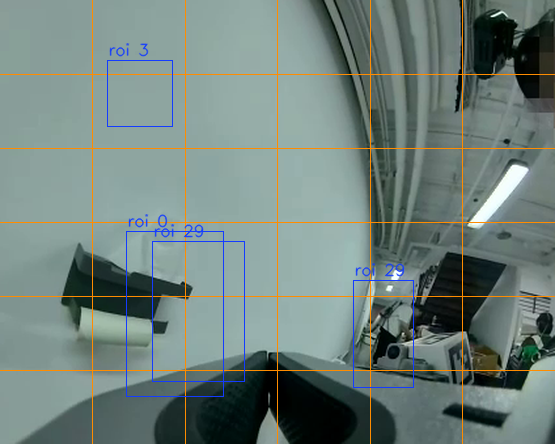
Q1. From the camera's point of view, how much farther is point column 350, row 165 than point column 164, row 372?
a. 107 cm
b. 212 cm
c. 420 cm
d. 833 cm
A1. a

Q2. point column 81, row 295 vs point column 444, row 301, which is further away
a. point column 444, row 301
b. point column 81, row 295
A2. a

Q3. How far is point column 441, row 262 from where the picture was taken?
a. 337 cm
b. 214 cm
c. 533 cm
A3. a

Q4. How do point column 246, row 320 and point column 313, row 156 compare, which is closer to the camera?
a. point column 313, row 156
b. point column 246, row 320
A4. b

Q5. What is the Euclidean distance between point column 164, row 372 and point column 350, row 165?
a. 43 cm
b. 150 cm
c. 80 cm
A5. b

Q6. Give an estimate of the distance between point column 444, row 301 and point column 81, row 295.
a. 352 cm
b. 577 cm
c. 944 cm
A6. b

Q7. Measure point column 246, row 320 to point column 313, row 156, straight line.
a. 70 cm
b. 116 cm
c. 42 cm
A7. a

